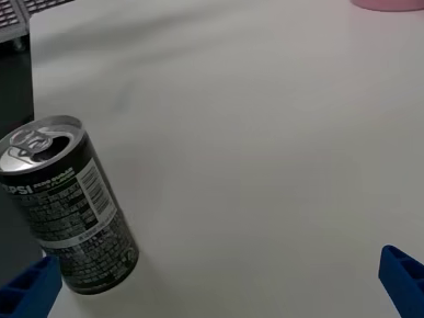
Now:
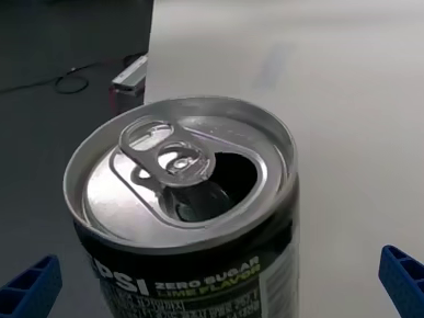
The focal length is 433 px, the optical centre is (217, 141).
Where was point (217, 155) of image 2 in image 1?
[53, 138]
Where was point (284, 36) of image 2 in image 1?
[132, 74]
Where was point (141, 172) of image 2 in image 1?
[22, 152]
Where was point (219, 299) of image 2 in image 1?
[61, 188]
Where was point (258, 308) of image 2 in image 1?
[81, 192]
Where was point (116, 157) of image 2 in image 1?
[11, 150]
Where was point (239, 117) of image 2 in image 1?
[62, 122]
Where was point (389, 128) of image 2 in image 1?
[197, 118]
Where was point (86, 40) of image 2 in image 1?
out of view
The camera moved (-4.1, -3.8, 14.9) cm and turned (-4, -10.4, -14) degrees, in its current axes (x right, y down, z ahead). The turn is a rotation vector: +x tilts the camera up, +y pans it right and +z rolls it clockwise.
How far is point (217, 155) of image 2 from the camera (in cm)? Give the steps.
In image 1: (53, 138)
Lens distortion: small
With the camera's turn undone = (53, 138) rotated by (4, 10.4, 14) degrees = (145, 80)
Shift in y = 80 − 155 = -75 px
Pixels from centre = 80 − 141 = -61 px
Depth = (focal length × move down − pixels from centre × move ahead) ÷ shift = (433 × (-3.8) − (-61) × 14.9) ÷ (-75) = (-1645.4 − (-908.9)) ÷ (-75) = -736.5 ÷ (-75) = 9.8 cm
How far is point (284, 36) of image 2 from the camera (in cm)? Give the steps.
In image 1: (132, 74)
Lens distortion: small
With the camera's turn undone = (132, 74) rotated by (4, 10.4, 14) degrees = (233, 35)
Shift in x = 233 − 284 = -51 px
Pixels from centre = 233 − 217 = 16 px
Depth = (focal length × move right − pixels from centre × move ahead) ÷ shift = (433 × (-4.1) − 16 × 14.9) ÷ (-51) = (-1775.3 − 238.4) ÷ (-51) = -2013.7 ÷ (-51) = 39.5 cm
